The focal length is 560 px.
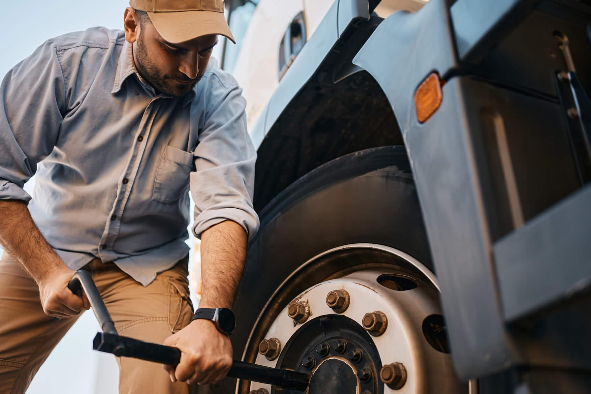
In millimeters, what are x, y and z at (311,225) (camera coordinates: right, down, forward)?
(38, 71, 1373)

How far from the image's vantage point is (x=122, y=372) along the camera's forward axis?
1.42 m

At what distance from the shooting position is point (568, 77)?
77 cm

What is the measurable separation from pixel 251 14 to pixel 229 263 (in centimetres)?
170

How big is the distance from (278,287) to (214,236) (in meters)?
0.21

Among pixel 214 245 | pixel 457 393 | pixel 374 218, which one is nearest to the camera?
pixel 457 393

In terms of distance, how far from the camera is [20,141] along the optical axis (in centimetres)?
148

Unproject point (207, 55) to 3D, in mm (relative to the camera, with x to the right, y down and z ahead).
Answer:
(-248, -400, 1562)

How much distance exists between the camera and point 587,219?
515 mm

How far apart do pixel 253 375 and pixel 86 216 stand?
72 centimetres

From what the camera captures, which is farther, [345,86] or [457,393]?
[345,86]

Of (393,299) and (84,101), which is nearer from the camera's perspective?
(393,299)

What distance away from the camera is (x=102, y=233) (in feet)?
5.19

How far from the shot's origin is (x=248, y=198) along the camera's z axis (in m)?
1.57

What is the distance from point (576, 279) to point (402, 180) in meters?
0.65

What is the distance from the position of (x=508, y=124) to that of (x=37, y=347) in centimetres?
152

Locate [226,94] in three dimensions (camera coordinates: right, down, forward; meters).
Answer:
(-0.22, -0.33, 1.76)

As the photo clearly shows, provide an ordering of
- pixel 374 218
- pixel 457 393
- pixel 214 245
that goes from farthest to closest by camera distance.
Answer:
pixel 214 245, pixel 374 218, pixel 457 393

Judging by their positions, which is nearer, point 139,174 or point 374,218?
point 374,218

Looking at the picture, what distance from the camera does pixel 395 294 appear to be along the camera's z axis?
1.10m

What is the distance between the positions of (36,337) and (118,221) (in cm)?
45

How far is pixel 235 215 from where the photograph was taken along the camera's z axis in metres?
1.43

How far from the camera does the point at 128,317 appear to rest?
4.95ft
